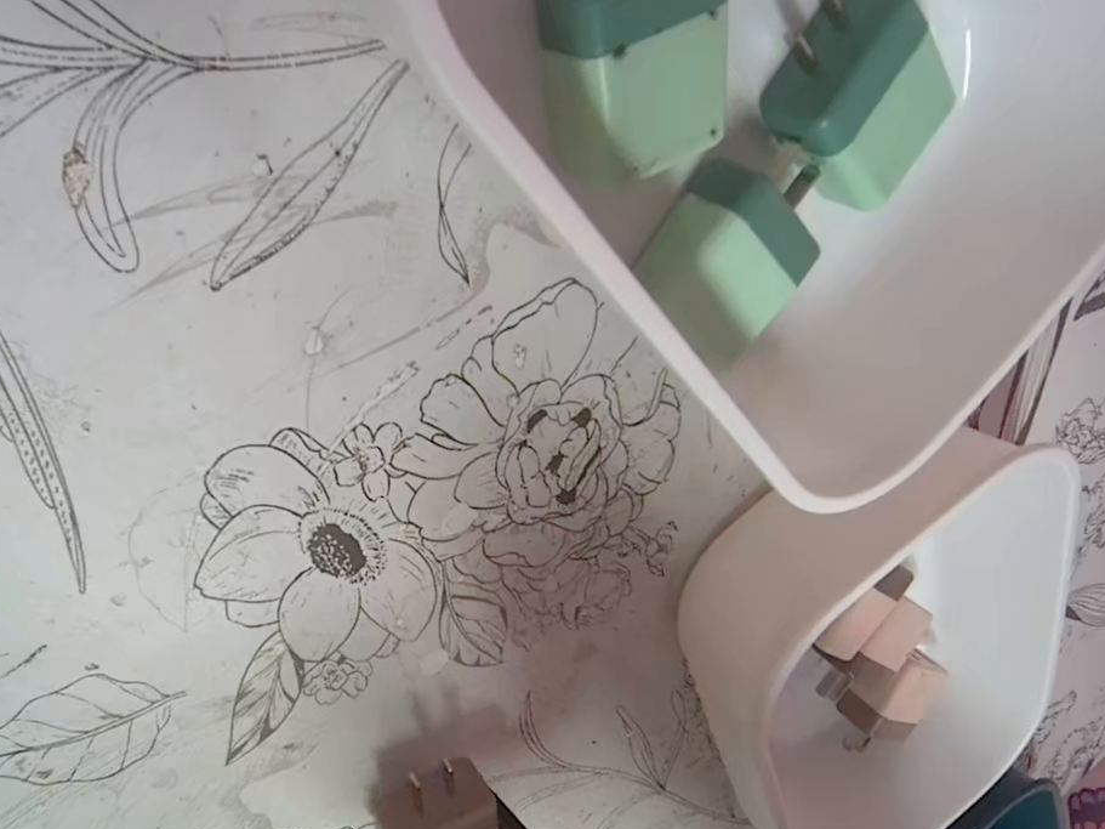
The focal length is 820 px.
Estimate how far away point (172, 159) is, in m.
0.19
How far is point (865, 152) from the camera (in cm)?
23.9
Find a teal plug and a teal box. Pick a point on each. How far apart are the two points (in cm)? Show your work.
Teal plug: at (855, 97), depth ≈ 22.9 cm
Teal box: at (630, 16), depth ≈ 18.9 cm
Offset in the image plane ≈ 7.2 cm
Depth offset = 22.9 − 18.9 = 4.0 cm
Distance = √(offset in the image plane² + depth offset²) = √(7.2² + 4.0²) = 8.2 cm
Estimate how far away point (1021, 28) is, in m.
0.25
